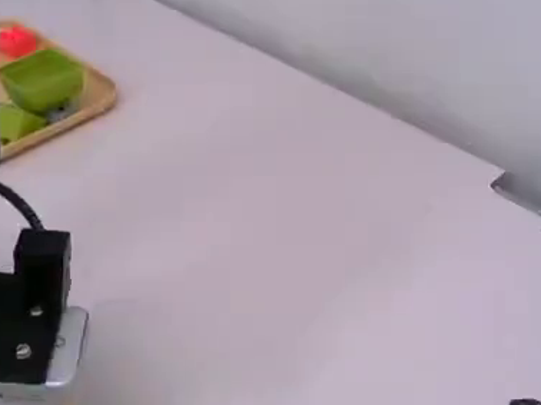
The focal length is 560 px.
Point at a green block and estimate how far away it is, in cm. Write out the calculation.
Pixel: (16, 122)
Edges: (9, 104), (24, 135)
Span in the image = sqrt((24 - 9)**2 + (135 - 104)**2) = 34 px
Real span ~ 3.2 cm
Depth = focal length * real span / span in the image = 560 * 3.2 / 34 = 52.7 cm
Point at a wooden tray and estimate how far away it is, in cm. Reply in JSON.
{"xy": [98, 96], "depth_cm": 57.9}
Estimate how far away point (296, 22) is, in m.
0.61
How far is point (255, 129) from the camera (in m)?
0.53
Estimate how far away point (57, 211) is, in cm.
46.2
